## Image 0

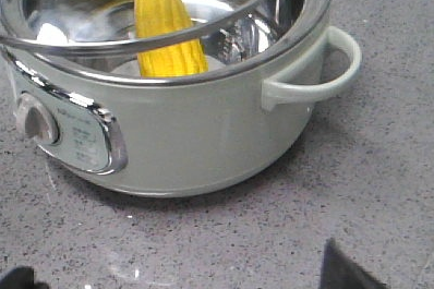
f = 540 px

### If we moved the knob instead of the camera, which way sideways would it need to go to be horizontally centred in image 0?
Right.

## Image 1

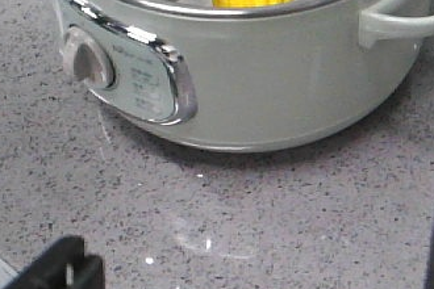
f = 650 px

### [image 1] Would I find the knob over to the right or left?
Left.

